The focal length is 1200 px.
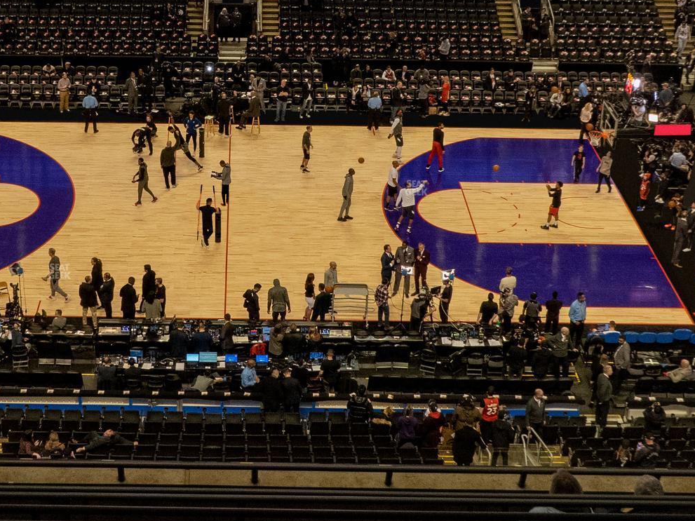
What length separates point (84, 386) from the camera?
22.3 meters

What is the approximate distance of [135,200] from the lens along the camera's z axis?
29.0 meters

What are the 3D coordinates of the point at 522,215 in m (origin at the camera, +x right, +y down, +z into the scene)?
(4.22, -1.11, 29.64)

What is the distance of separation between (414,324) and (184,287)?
5.05m

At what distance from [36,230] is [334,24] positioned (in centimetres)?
1465

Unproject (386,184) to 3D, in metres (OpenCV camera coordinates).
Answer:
(0.96, -1.90, 30.15)

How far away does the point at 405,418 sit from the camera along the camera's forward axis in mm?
19253

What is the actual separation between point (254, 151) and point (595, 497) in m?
26.0

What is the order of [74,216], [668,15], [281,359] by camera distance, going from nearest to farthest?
1. [281,359]
2. [74,216]
3. [668,15]

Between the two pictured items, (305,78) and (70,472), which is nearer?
(70,472)

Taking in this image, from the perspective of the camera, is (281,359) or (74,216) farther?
(74,216)

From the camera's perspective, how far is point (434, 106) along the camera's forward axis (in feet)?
117

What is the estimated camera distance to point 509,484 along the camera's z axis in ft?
41.2

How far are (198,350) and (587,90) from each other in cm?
1787

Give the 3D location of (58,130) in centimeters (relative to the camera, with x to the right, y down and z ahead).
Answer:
(-820, -368, 3331)

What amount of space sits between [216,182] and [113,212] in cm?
316

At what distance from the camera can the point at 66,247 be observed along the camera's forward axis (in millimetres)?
26514

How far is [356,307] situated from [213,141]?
1001 centimetres

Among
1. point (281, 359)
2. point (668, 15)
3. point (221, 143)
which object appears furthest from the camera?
point (668, 15)

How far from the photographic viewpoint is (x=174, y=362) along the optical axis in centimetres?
2183

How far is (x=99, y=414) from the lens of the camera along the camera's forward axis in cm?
2005

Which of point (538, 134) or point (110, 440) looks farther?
point (538, 134)

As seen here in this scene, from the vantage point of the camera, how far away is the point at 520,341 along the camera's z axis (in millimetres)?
23234
